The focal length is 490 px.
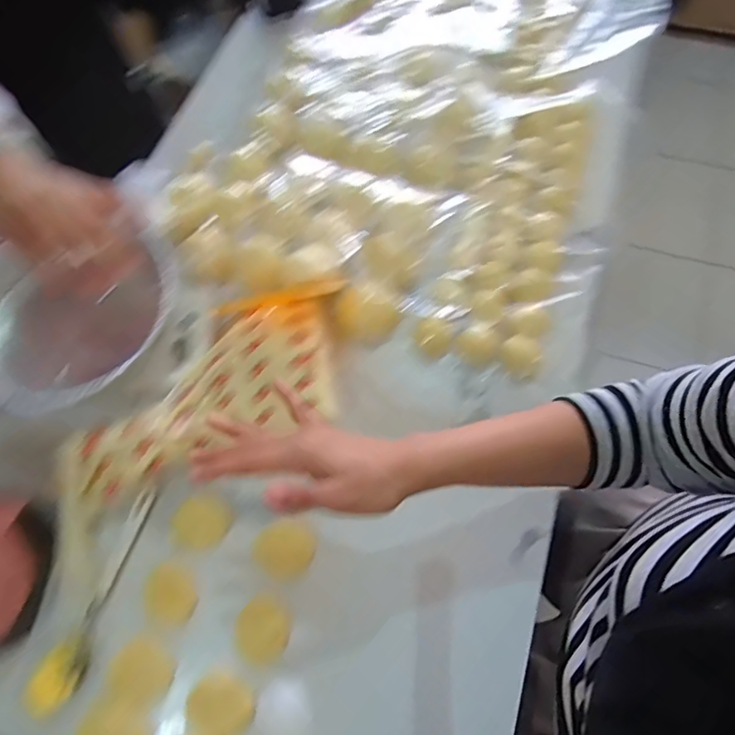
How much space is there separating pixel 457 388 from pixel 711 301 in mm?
1413

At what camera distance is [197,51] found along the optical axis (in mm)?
1646

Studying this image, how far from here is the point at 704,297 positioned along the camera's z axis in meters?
1.522

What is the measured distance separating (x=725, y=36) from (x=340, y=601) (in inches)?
93.80

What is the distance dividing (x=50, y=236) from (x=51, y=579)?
0.306m

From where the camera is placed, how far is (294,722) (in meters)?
0.257

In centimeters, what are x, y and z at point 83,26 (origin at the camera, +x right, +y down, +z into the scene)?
(-84.8, -101.9, 146.8)

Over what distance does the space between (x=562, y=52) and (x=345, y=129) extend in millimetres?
305

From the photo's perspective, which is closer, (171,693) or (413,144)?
(171,693)

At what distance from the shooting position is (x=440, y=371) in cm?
51.4

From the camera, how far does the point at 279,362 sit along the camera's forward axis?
489 mm

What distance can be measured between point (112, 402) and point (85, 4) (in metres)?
1.543

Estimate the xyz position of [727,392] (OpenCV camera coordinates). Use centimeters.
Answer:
(19.9, 1.4, 27.2)

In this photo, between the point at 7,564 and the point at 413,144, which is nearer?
the point at 7,564

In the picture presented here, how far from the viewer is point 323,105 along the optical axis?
0.627 m

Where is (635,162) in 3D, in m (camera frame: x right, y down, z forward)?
(0.860, -0.658, 1.574)

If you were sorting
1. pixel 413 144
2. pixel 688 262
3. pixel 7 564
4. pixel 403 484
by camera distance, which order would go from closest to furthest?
1. pixel 403 484
2. pixel 7 564
3. pixel 413 144
4. pixel 688 262

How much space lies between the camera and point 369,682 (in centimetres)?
44.7

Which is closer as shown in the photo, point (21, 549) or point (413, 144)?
point (21, 549)

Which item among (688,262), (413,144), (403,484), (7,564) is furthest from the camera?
(688,262)

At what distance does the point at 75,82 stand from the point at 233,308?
1498 mm

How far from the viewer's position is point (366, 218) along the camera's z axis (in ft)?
1.864

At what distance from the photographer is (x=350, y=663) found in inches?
17.85
